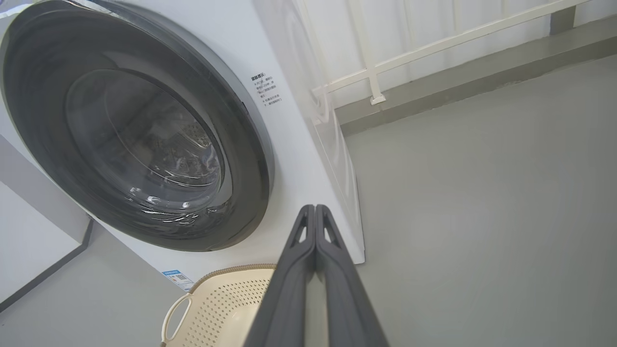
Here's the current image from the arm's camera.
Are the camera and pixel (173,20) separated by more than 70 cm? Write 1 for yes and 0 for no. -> 0
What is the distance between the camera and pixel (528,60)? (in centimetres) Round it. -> Approximately 93 cm.
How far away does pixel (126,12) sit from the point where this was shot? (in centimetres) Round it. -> Approximately 27 cm.
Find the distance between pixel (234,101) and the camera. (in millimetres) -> Approximately 321 mm.
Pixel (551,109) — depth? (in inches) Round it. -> Approximately 30 in.
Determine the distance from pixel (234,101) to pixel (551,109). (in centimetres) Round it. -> Approximately 103 cm.
